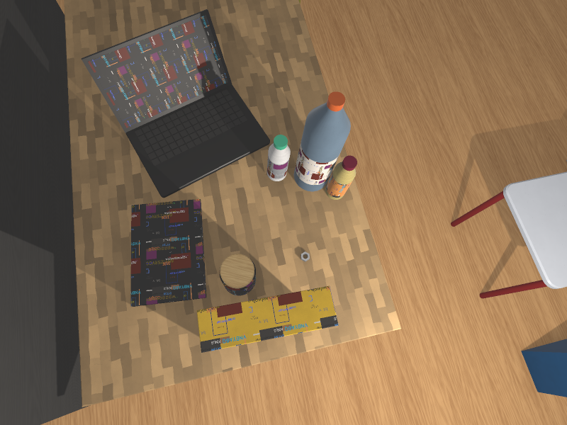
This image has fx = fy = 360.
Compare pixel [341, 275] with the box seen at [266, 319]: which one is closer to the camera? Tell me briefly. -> I'd say the box seen at [266, 319].
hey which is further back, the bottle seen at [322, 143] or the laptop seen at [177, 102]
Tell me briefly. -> It would be the laptop.
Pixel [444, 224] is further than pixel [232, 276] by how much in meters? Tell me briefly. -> Around 1.204 metres deeper.
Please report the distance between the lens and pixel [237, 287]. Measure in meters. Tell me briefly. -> Depth: 0.711 metres.
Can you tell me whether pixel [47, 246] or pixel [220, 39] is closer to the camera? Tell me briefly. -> The nearer one is pixel [47, 246].
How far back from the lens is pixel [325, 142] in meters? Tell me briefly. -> Depth: 0.688 metres.
